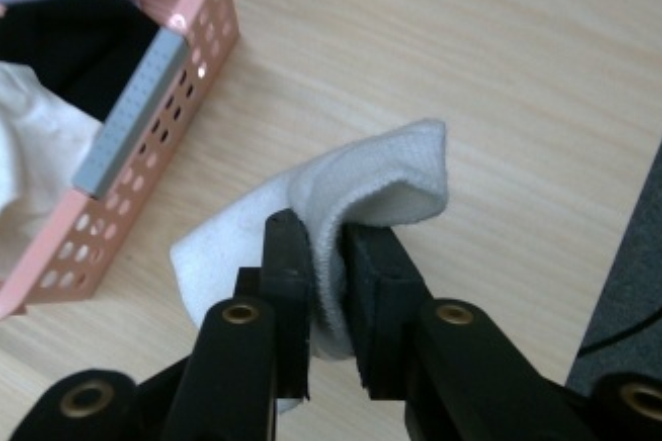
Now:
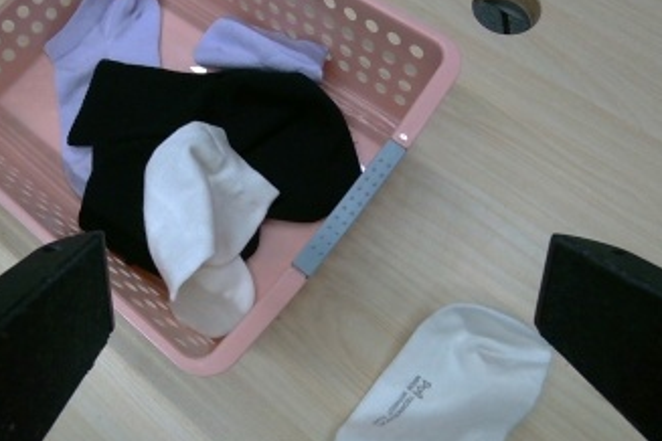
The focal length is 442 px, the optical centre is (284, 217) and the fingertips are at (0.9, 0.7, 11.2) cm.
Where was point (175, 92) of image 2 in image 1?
out of view
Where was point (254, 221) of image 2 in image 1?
[79, 159]
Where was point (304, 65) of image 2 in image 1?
out of view
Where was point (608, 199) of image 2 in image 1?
[455, 66]
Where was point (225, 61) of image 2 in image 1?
out of view
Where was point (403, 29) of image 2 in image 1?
out of view
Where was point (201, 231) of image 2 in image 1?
out of view
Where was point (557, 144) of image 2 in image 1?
[398, 18]
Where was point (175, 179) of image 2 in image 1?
out of view
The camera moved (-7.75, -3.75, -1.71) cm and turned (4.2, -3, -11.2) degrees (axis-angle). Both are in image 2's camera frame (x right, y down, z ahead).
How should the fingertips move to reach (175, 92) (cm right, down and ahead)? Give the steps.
In image 1: out of view, so can't triangulate
Depth by eye: about 31.0 cm
Right of the camera = (x - centre x) * depth / focal length = (175 - 284) * 31.0 / 442 = -7.6 cm
Down from the camera = (y - centre y) * depth / focal length = (92 - 217) * 31.0 / 442 = -8.8 cm
From the fingertips = (right, down, depth) - fingertips = (-7.6, -8.8, 31.0) - (0.9, 0.7, 11.2) = (-8.5, -9.5, 19.8) cm
Between the fingers? no
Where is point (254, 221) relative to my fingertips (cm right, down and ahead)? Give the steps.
In image 1: (79, 159)
Lens distortion: small
Without the rotation = (79, 159) rotated by (-4.2, 3, 11.2) degrees = (120, 157)
Disparity in x = 120 - 254 = -134 px
Pixels from centre = 120 - 284 = -164 px
Depth = (focal length * move right - pixels from centre * move ahead) / disparity = (442 * (-7.75) - (-164) * (-1.71)) / (-134) = (-3425.5 - 280.44) / (-134) = -3705.94 / (-134) = 27.7 cm
Right of the camera = (x - centre x) * depth / focal length = (254 - 284) * 27.7 / 442 = -1.9 cm
Down from the camera = (y - centre y) * depth / focal length = (221 - 217) * 27.7 / 442 = 0.3 cm
From the fingertips = (right, down, depth) - fingertips = (-1.9, 0.3, 27.7) - (0.9, 0.7, 11.2) = (-2.8, -0.4, 16.5) cm
Between the fingers? no
